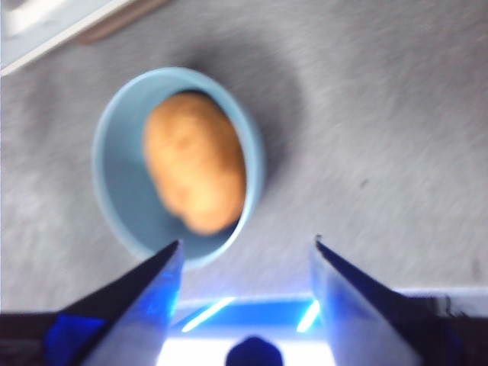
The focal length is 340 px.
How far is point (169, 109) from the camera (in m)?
0.213
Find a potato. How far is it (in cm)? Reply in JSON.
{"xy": [192, 146], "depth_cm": 19.9}
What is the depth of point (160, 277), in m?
0.098
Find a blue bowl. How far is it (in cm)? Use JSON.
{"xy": [138, 217], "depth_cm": 24.4}
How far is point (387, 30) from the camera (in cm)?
19.8
